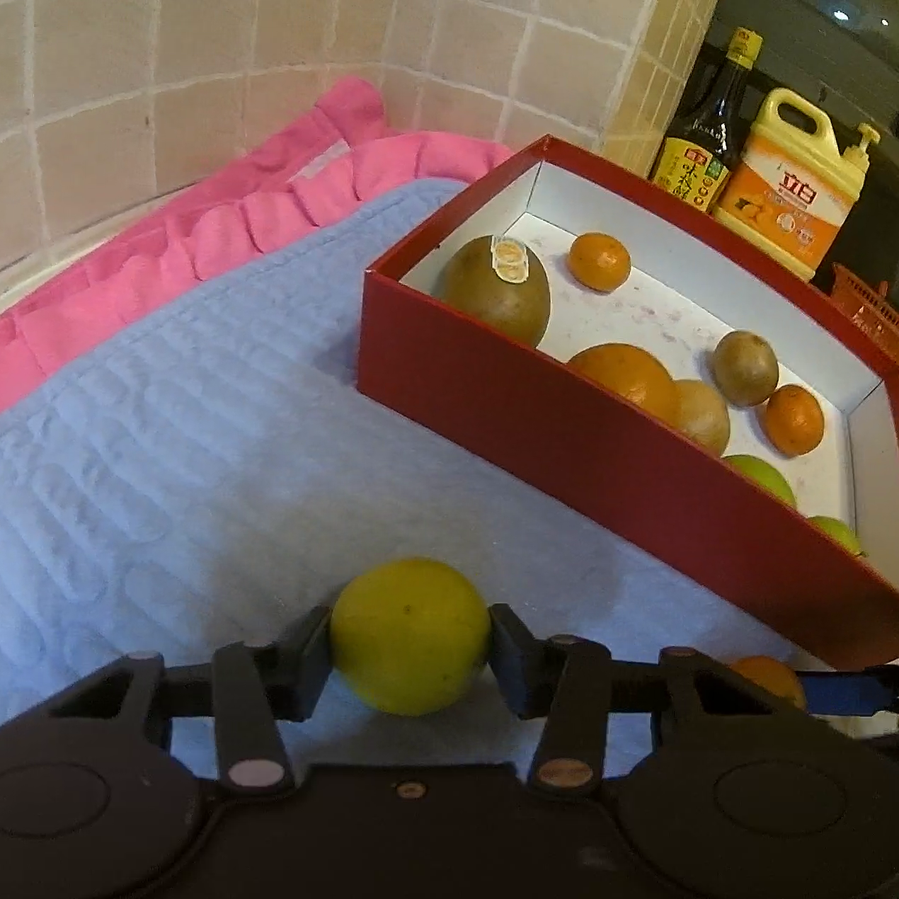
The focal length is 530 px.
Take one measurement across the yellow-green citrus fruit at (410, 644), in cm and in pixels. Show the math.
True span ≈ 4.1 cm
Opposite edges: (403, 559), (417, 717)
Span in the image = √((417 - 403)² + (717 - 559)²) = 159 px
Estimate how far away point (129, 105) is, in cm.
19.7
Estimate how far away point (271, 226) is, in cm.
28.4
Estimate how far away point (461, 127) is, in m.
0.343
